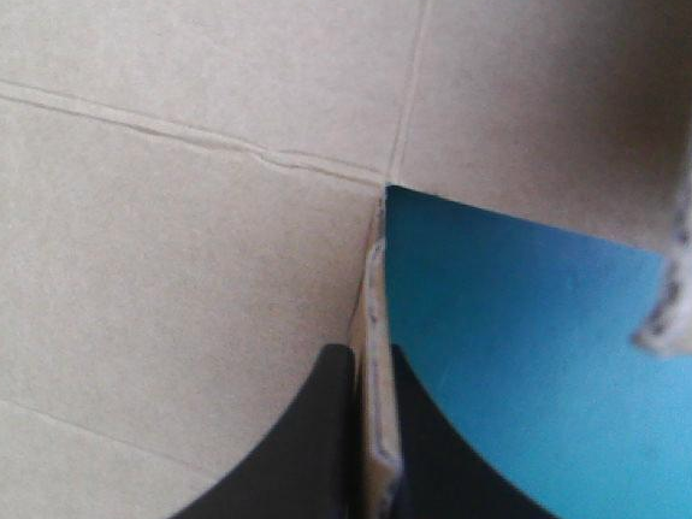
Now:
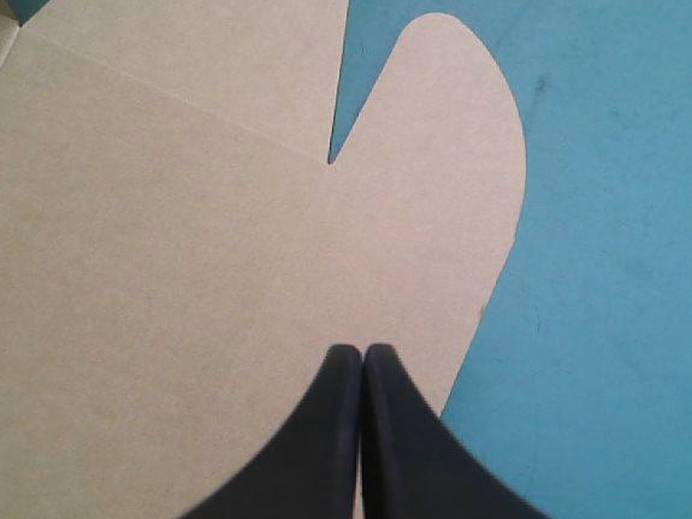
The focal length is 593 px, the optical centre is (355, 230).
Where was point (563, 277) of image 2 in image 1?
out of view
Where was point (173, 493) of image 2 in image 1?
out of view
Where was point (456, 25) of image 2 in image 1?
out of view
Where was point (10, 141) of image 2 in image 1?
[53, 254]
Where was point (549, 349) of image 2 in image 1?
out of view
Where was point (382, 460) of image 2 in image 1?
on the gripper
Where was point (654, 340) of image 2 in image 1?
out of view
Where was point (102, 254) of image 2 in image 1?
[198, 476]
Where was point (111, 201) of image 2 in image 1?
[216, 394]
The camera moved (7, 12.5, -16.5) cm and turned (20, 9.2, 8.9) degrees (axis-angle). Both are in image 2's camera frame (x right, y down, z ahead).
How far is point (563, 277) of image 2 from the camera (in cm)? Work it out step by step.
Match in image 1: out of view, so can't triangulate
Depth by eye ≈ 29.3 cm
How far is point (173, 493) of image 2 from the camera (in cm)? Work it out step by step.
Match in image 1: out of view, so can't triangulate
Depth by eye ≈ 28.0 cm
